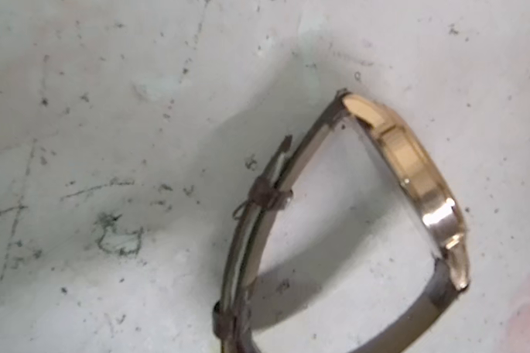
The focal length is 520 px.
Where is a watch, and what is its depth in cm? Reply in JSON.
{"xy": [401, 143], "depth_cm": 13.2}
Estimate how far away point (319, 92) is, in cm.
14.2
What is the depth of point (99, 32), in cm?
12.6
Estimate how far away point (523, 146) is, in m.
0.16
